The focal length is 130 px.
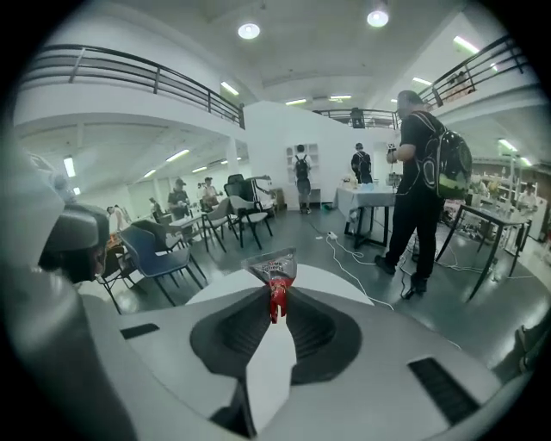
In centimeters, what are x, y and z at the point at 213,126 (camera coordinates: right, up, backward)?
(-160.7, 241.8, -265.7)

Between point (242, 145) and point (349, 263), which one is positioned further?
point (242, 145)

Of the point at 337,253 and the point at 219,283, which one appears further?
the point at 337,253

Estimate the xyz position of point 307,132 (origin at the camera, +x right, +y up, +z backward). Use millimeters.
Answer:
(944, 2807, -3547)

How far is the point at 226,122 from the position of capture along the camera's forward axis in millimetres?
3063

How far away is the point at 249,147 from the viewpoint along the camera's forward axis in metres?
4.270

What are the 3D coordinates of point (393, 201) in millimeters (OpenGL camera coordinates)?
(1312, 225, -1172)

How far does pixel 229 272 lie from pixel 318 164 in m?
3.856

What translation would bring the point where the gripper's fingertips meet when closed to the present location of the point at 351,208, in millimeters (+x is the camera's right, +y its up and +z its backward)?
(816, 204, -1199)

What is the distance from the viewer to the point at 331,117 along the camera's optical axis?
4.689 metres

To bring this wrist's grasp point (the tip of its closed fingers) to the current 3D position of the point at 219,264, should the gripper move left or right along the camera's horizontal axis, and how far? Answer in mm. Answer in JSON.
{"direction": "left", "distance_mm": 773}

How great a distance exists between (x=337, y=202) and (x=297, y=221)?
1165 millimetres

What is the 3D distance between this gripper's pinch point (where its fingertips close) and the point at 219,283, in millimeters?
357

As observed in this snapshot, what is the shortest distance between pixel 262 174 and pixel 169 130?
309.5 centimetres

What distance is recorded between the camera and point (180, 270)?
1.438 meters

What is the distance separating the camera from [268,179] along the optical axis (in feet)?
11.863

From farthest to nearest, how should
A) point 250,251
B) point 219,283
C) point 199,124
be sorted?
point 199,124 → point 250,251 → point 219,283

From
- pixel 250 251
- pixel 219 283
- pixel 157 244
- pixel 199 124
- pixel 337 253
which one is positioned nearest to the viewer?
pixel 219 283

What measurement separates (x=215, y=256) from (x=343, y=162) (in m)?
4.269

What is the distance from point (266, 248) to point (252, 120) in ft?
14.819

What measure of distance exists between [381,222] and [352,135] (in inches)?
116.56

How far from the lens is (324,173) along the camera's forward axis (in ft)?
12.650

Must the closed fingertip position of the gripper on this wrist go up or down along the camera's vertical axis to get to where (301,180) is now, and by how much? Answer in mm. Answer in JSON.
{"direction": "up", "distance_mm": 1096}

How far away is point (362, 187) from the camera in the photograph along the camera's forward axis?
154.6 cm

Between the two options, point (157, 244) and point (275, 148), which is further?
point (275, 148)

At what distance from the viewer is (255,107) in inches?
145.72

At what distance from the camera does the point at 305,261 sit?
155.8 centimetres
